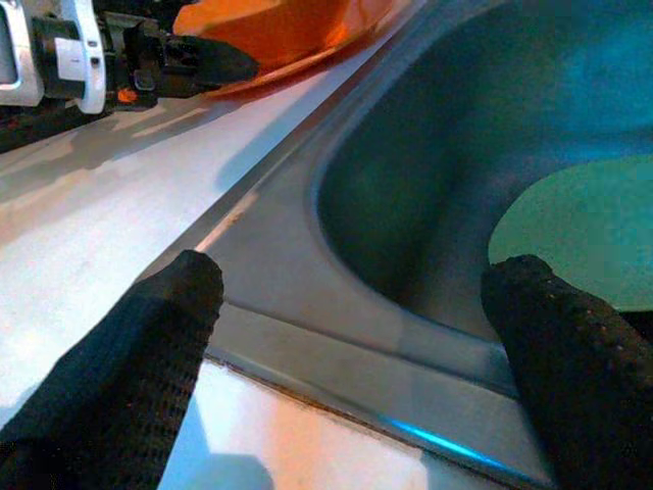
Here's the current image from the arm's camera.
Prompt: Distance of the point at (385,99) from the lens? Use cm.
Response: around 28.2 centimeters

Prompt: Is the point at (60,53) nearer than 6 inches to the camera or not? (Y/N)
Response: N

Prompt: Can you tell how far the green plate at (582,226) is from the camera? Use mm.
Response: around 330 millimeters

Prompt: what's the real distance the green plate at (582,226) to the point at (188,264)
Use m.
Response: around 0.338 meters

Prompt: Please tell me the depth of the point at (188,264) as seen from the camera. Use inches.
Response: around 3.6 inches

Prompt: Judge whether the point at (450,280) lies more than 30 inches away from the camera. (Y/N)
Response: N

